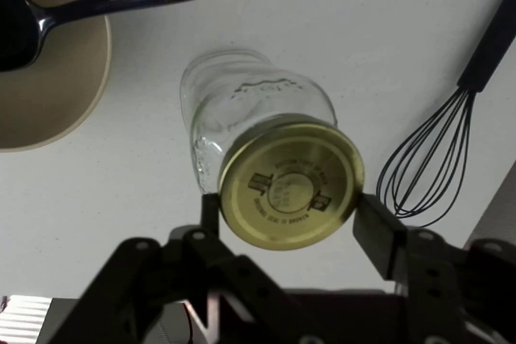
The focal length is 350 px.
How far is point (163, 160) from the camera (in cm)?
32.5
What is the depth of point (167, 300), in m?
0.12
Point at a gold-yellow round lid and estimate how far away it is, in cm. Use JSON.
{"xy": [293, 167], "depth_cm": 15.6}
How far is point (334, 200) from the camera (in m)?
0.16
